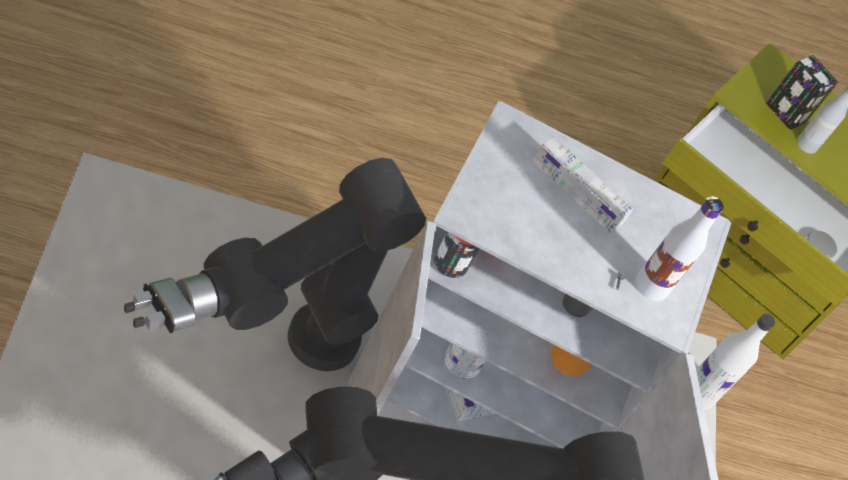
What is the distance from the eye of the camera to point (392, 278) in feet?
8.970

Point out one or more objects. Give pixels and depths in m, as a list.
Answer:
- bottle [731,360]: 2.623 m

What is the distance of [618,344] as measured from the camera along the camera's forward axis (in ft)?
7.461

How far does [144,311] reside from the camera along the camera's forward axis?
8.284 feet

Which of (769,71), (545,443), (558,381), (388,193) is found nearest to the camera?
(388,193)

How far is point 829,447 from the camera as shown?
3.676 m

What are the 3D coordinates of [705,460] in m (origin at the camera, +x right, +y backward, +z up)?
(0.431, -2.026, -0.338)

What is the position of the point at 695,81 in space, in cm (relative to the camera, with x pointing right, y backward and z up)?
(90.1, -438.8, 52.6)

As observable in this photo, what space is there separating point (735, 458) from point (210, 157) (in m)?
1.646

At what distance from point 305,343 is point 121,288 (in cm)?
36.9

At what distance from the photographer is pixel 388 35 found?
4.103 metres

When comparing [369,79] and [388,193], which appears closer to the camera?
[388,193]

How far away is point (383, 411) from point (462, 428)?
158 mm

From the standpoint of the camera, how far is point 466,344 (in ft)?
7.710

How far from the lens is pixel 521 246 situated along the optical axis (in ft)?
7.085

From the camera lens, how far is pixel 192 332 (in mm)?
2529

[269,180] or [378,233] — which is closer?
[378,233]

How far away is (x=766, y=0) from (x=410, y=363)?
282.9cm
